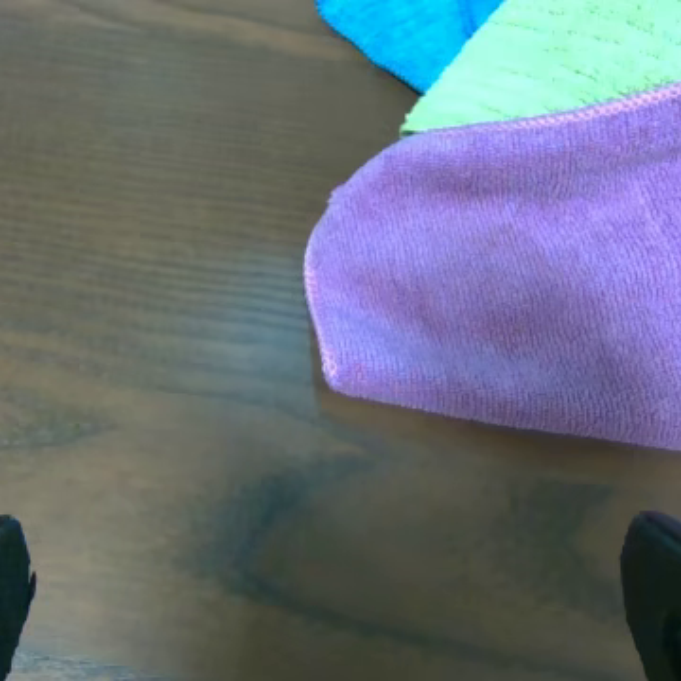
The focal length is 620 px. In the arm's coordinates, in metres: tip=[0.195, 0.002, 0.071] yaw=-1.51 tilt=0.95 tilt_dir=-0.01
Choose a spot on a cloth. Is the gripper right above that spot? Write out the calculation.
Cloth: at (621, 271)
Spot straight below the gripper: (283, 616)
Offset right in the picture ≈ 0.102 m
Offset up in the picture ≈ 0.099 m
Picture right, in the arm's axes = (cos(yaw), sin(yaw)) = (cos(-1.51), sin(-1.51)) = (0.061, -0.998)
Picture up, in the arm's axes = (-sin(yaw), cos(yaw)) = (0.998, 0.061)
Move = offset right × picture right + offset up × picture up = 0.102 × (0.061, -0.998) + 0.099 × (0.998, 0.061) = (0.105, -0.096) m
Goal = tip + move = (0.195, 0.002) + (0.105, -0.096) = (0.300, -0.094) m
Distance to move = √(0.105² + (-0.096)²) = 0.142 m
Lined up (within 0.02 m)? 0.142 ≥ 0.02, so no
